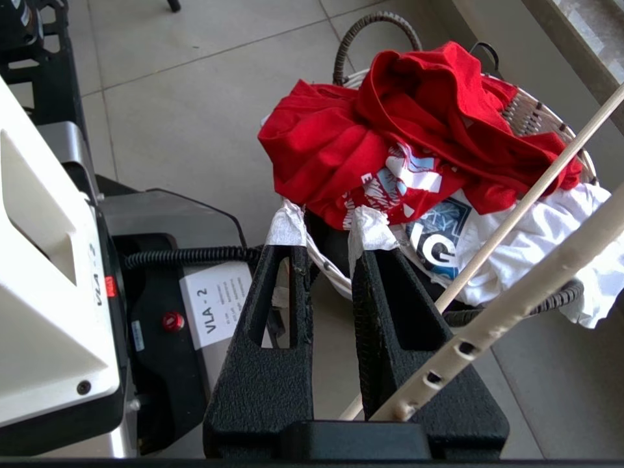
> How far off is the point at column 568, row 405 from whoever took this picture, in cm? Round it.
I'd say 72 cm.
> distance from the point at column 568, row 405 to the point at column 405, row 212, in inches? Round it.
Around 20 in.
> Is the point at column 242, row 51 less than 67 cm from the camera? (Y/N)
N
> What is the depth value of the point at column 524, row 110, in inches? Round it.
That's 22 in.
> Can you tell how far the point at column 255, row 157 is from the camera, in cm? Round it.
95 cm.
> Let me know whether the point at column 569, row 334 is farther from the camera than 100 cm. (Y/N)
N
